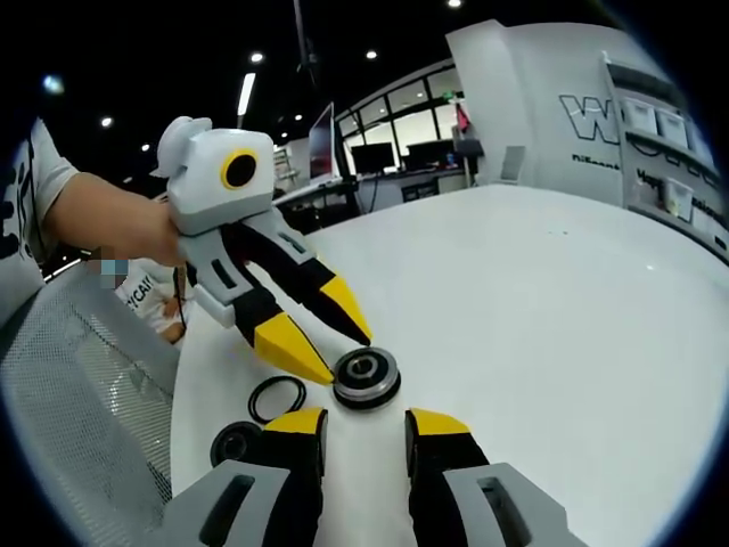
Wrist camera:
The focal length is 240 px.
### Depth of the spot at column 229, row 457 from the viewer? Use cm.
Around 9.2 cm.

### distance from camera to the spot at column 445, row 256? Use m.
Around 0.300 m.

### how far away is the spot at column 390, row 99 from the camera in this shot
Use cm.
Around 307.9 cm.

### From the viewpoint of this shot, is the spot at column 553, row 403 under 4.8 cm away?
No.

